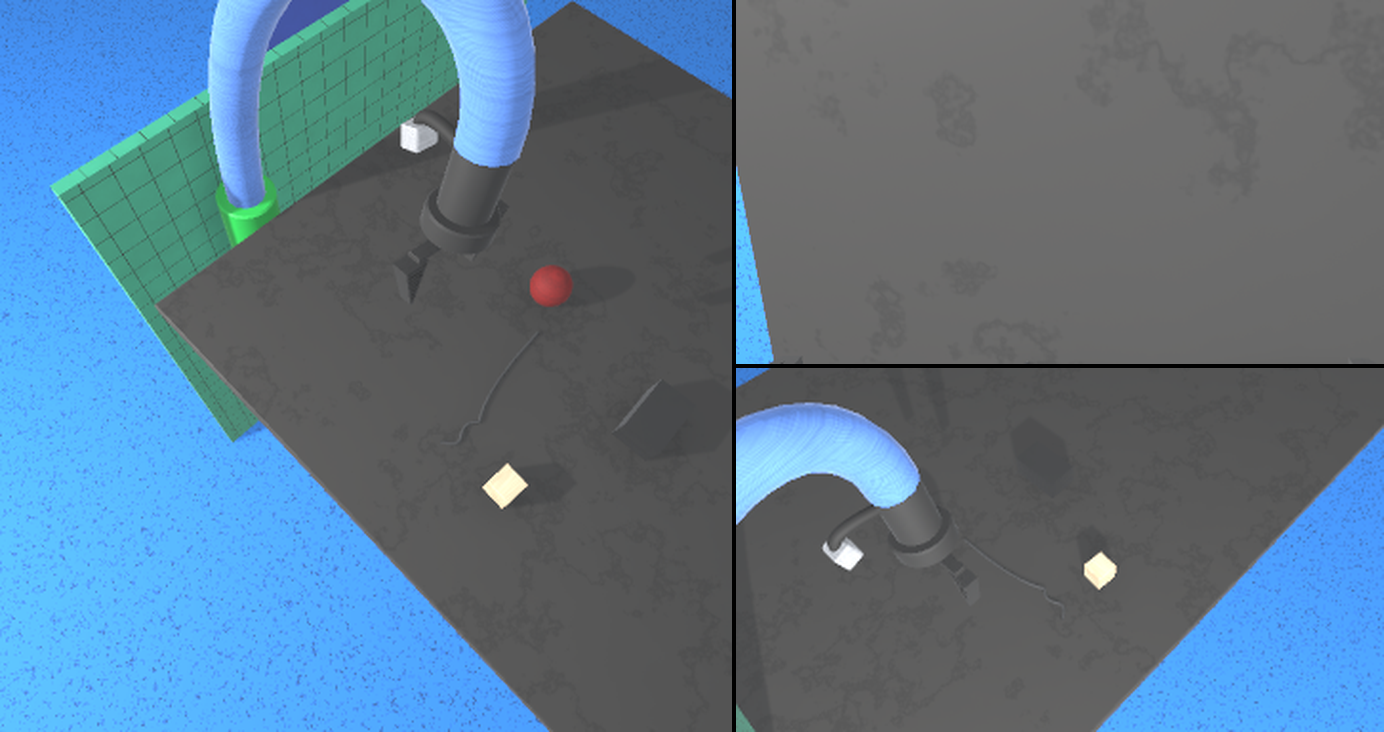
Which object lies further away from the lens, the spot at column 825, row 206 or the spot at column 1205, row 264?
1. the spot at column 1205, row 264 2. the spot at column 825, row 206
2.

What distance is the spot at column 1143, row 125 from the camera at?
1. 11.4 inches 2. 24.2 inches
1.

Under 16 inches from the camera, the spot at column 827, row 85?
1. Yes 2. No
1.

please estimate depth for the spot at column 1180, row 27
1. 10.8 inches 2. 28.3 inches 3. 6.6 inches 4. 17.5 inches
1.

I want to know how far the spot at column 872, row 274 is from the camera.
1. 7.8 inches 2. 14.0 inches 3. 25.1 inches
2.

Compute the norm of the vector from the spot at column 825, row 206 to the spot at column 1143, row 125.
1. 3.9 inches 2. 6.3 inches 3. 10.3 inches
2.

